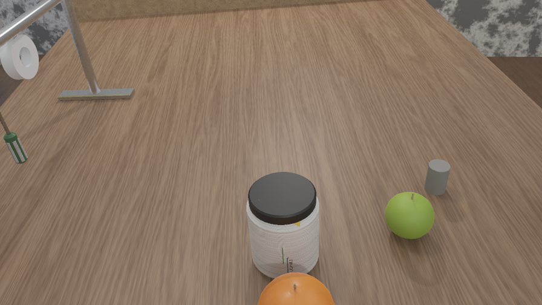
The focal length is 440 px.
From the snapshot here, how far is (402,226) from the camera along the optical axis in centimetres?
56.2

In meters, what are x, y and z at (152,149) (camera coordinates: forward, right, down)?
(0.792, -0.212, -0.005)

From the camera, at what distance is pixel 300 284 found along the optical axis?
0.451m

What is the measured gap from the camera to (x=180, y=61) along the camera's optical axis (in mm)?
1093

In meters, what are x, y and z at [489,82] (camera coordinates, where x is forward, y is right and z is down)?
(0.920, 0.454, -0.145)

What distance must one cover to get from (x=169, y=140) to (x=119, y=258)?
0.277 meters

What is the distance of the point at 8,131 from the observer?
2.199ft

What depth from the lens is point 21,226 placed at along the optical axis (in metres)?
0.652

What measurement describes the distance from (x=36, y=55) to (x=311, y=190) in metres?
0.540

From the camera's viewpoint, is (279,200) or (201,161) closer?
(279,200)

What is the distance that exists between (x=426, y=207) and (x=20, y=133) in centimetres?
75.6

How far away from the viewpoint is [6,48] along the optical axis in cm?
68.2

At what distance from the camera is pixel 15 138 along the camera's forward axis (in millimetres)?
676

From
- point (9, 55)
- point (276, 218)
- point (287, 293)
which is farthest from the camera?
point (9, 55)

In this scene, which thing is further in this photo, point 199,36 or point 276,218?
point 199,36

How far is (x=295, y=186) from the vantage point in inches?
20.57

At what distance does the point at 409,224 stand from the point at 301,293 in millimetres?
191
